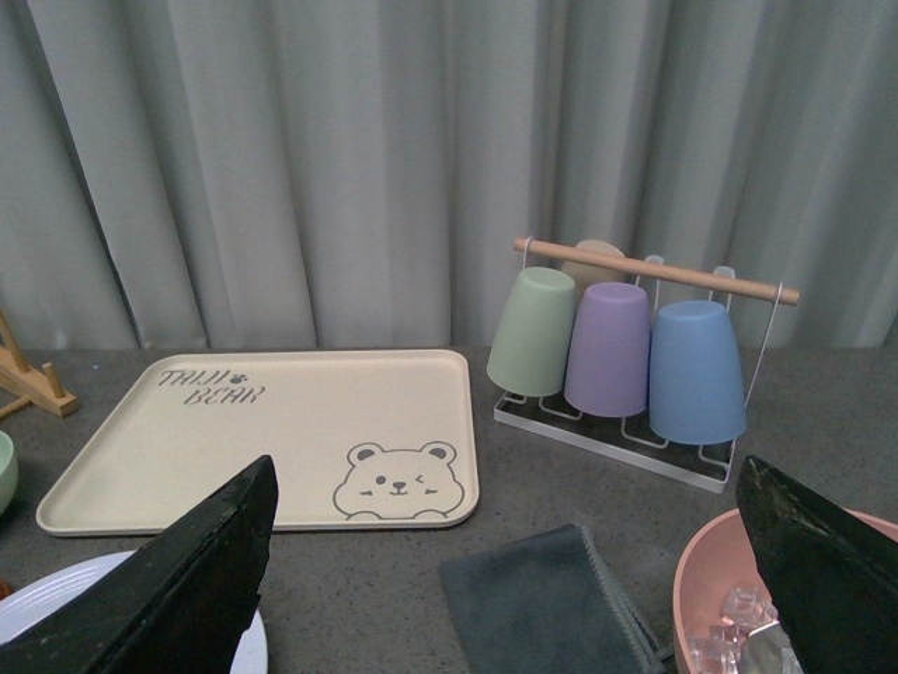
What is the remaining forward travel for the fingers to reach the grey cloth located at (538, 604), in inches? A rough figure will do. That'd be 7 inches.
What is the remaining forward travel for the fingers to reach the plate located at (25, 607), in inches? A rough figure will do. That'd be 6 inches.
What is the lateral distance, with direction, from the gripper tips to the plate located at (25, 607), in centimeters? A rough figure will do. Probably 30 centimeters to the left.
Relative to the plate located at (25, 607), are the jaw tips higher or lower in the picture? The jaw tips are higher in the picture.
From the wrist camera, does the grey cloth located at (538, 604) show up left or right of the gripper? Easy: right.
